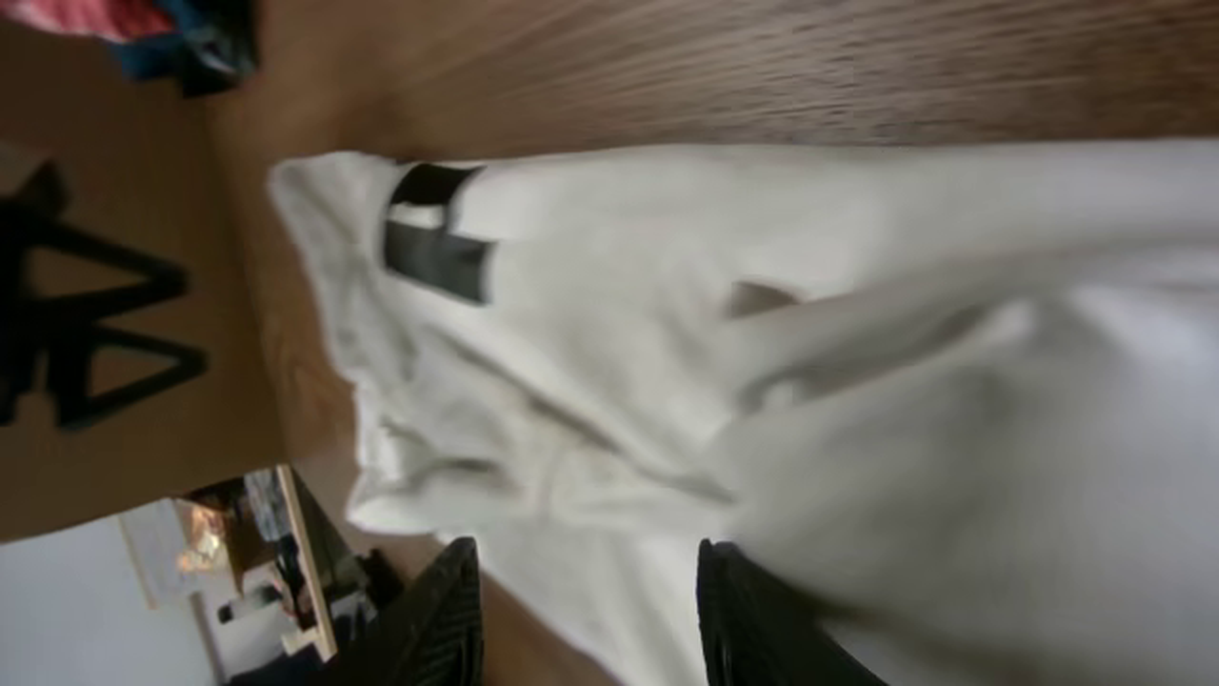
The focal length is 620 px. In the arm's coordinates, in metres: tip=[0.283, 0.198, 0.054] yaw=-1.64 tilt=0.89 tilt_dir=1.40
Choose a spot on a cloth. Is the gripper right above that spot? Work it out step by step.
Cloth: at (840, 355)
Going straight down, the gripper lands at: (782, 469)
Offset right in the image ≈ 0.001 m
Offset up in the image ≈ 0.022 m
Image right, in the arm's axes = (cos(yaw), sin(yaw)) = (cos(-1.64), sin(-1.64)) = (-0.069, -0.998)
Image up, in the arm's axes = (-sin(yaw), cos(yaw)) = (0.998, -0.069)
Move = offset right × image right + offset up × image up = 0.001 × (-0.069, -0.998) + 0.022 × (0.998, -0.069) = (0.022, -0.003) m
Goal = tip + move = (0.283, 0.198) + (0.022, -0.003) = (0.305, 0.195) m
Distance to move = √(0.022² + (-0.003)²) = 0.022 m
Lined up (within 0.02 m)? 0.022 ≥ 0.02, so no
